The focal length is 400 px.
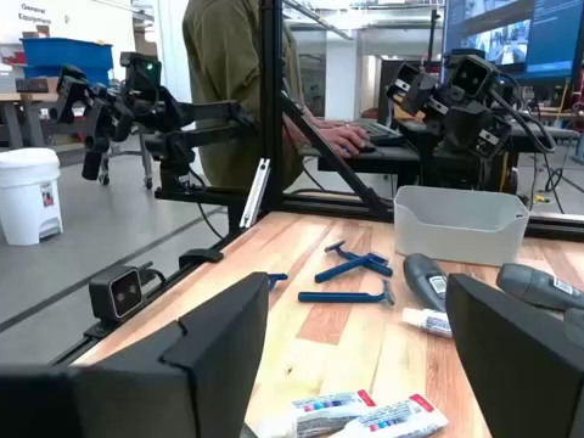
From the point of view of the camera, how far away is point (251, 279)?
0.328 ft

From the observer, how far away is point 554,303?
1.437 feet

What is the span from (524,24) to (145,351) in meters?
1.247

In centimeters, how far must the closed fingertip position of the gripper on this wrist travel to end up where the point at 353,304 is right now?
37.6

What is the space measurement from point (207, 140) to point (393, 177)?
582 millimetres

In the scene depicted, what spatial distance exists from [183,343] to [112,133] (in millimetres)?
696

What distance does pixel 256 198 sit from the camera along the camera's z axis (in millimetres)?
762

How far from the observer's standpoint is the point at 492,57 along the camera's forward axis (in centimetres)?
114.9

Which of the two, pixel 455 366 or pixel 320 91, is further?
pixel 320 91

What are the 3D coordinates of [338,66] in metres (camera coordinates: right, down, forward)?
(0.556, -1.792, 4.602)

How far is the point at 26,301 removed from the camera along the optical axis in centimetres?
221.4

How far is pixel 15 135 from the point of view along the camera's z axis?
10.917 feet

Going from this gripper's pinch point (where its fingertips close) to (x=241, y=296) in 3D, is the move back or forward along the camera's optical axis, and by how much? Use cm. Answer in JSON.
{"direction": "back", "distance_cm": 2.0}

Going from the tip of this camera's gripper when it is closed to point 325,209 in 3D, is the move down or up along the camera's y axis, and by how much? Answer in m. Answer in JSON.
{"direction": "up", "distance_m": 0.037}

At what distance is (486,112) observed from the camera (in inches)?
20.12

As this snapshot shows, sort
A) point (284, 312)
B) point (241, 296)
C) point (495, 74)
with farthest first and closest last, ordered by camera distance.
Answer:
1. point (495, 74)
2. point (284, 312)
3. point (241, 296)

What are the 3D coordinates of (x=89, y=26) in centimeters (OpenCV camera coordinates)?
(-237.5, -227.0, 480.6)

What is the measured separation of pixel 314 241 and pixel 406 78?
295mm

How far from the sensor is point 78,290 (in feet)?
7.682

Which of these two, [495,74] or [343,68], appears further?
[343,68]

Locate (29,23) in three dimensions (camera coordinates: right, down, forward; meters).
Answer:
(-2.951, -2.206, 4.664)

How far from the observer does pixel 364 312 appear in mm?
455

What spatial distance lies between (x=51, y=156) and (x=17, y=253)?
721mm

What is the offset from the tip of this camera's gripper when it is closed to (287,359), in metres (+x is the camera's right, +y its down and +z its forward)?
(-0.022, 0.116, 0.271)

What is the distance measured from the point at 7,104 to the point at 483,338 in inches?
154.98

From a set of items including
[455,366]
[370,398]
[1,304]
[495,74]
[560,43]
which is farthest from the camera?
[1,304]

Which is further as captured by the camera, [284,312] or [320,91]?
[320,91]
